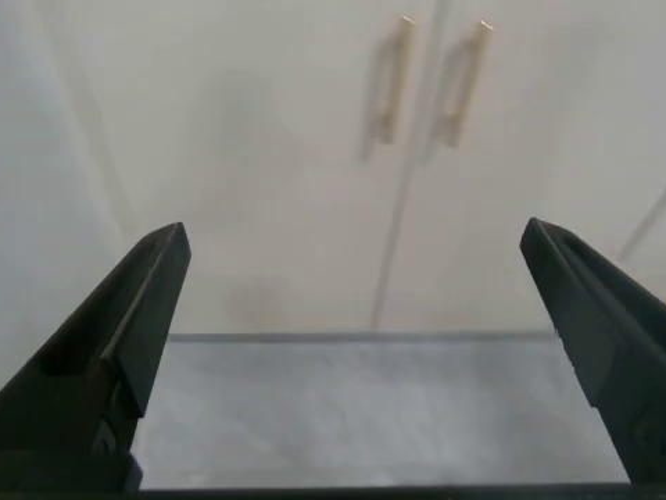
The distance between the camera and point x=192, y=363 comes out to 0.917 m.
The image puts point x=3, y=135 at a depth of 0.415 m.
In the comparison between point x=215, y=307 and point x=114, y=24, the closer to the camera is point x=114, y=24.
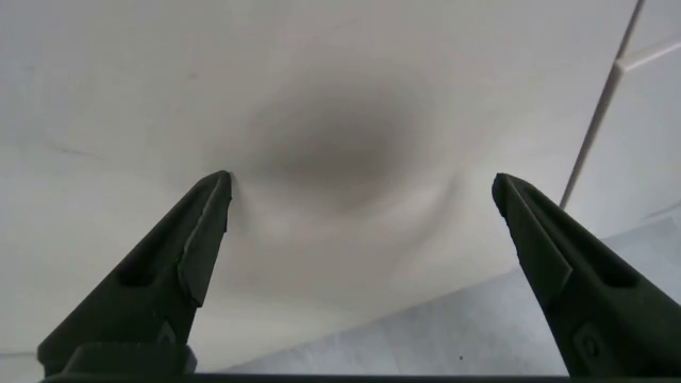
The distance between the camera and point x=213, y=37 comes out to 0.084 m.
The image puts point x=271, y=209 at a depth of 0.159 m.
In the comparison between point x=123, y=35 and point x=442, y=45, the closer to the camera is point x=123, y=35.
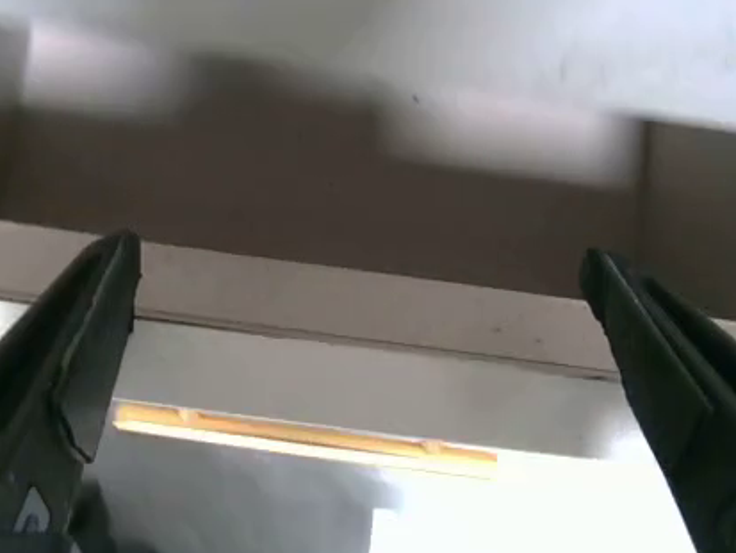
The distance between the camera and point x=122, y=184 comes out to 0.265 m.
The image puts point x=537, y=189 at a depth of 0.292 m.
